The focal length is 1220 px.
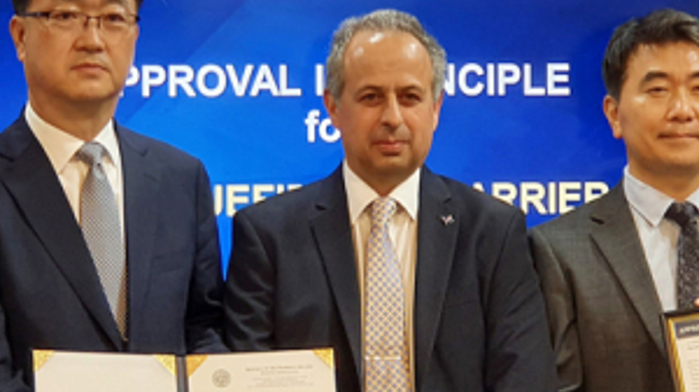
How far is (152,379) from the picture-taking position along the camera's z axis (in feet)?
8.03

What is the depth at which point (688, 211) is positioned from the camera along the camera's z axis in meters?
2.82

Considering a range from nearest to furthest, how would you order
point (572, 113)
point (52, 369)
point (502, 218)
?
point (52, 369)
point (502, 218)
point (572, 113)

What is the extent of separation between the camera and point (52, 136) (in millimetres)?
2712

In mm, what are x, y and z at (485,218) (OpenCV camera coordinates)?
(315, 52, 2802)

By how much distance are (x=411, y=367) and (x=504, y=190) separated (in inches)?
38.8

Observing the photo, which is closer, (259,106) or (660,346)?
(660,346)

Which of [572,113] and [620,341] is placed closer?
[620,341]

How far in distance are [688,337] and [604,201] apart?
46 centimetres

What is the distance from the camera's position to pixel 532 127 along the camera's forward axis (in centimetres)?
357

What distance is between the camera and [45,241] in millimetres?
2574

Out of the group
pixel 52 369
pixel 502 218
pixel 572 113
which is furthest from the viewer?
pixel 572 113

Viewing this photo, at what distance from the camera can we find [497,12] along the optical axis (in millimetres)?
3598

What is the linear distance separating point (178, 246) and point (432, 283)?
572mm

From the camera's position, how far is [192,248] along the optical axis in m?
2.76

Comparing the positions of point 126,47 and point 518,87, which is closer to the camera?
point 126,47

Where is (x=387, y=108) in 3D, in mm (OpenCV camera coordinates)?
(87, -195, 2743)

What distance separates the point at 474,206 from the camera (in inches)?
111

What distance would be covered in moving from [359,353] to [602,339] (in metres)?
0.56

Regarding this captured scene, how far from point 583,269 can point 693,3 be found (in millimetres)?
1189

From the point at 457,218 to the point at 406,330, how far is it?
287 mm

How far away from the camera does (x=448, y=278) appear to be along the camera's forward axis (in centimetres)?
273

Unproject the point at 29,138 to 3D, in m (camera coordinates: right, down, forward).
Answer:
(-0.70, -0.12, 2.70)
